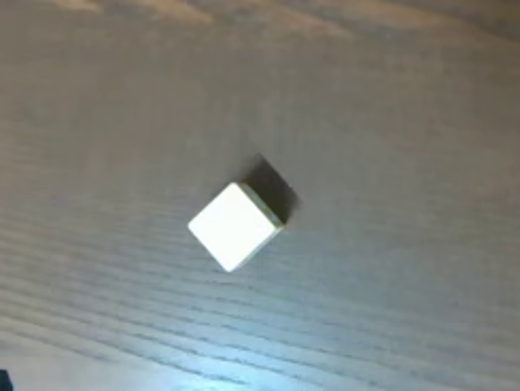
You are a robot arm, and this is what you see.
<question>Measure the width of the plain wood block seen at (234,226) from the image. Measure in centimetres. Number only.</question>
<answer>3.4</answer>
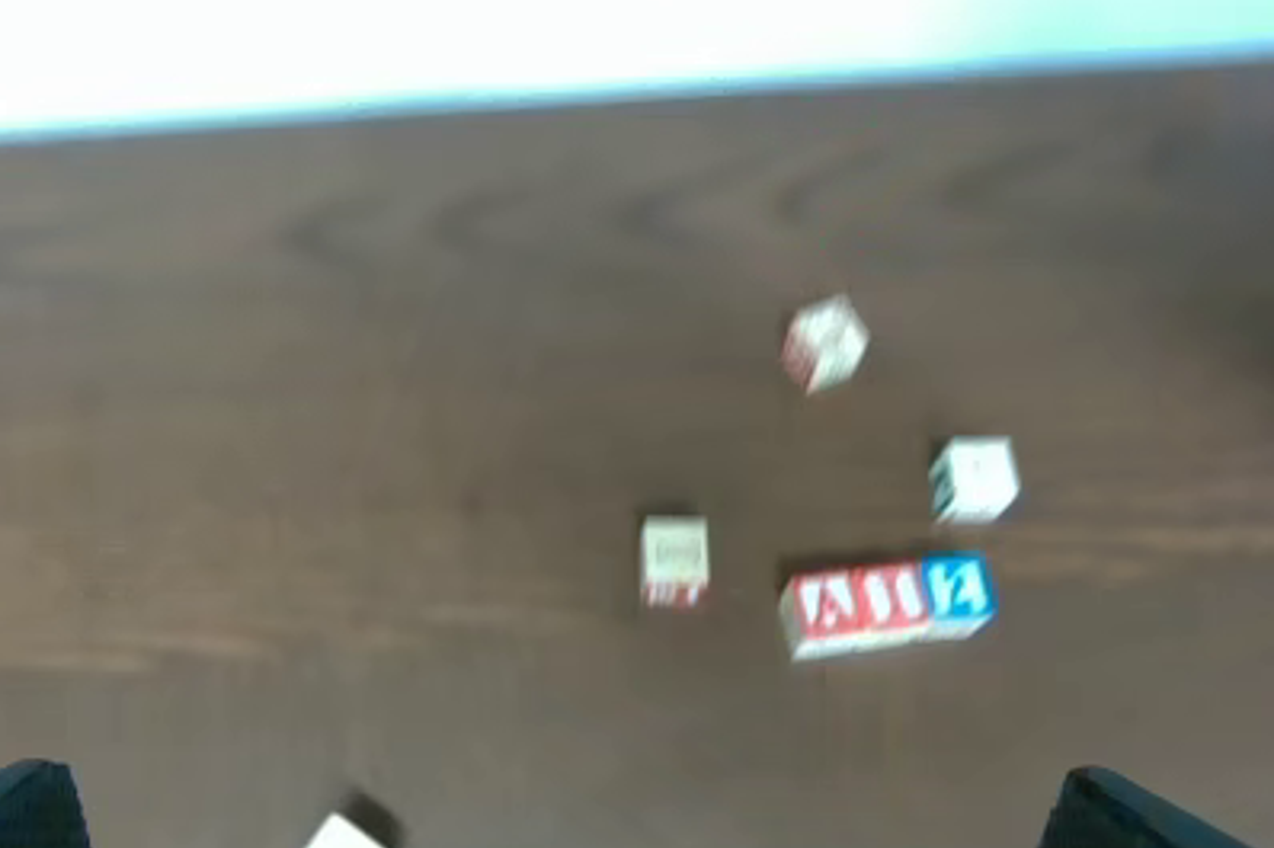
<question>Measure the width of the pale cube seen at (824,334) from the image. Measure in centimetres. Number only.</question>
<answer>4.5</answer>
